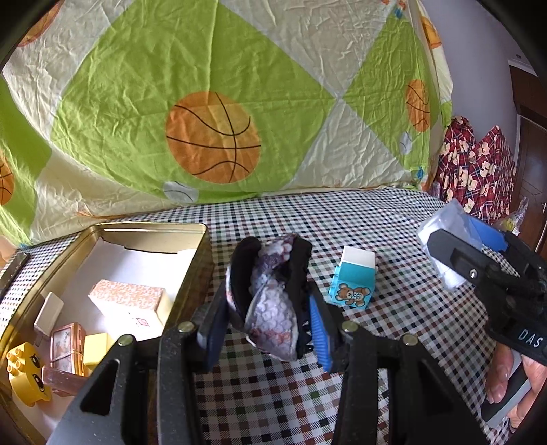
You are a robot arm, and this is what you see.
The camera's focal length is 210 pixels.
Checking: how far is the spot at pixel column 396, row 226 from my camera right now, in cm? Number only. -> 33.3
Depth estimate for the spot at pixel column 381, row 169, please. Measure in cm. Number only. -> 44.8
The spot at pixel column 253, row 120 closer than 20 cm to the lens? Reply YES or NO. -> NO.
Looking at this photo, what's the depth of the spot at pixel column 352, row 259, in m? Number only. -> 0.210
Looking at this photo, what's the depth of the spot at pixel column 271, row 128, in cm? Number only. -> 32.2
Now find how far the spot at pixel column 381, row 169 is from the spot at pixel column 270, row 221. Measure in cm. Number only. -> 33.1
